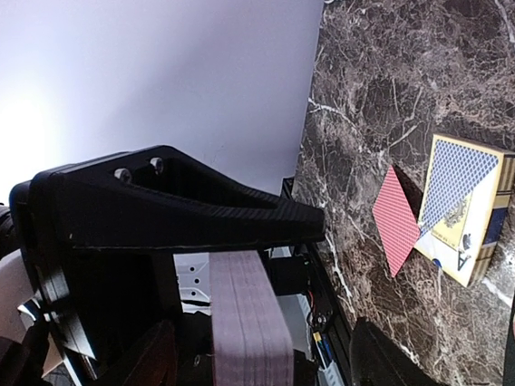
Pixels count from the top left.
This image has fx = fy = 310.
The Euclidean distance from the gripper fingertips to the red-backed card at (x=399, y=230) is 19.9 cm.
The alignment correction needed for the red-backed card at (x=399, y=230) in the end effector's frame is 11.9 cm right and 6.0 cm down.
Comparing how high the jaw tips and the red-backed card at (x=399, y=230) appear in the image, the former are lower.
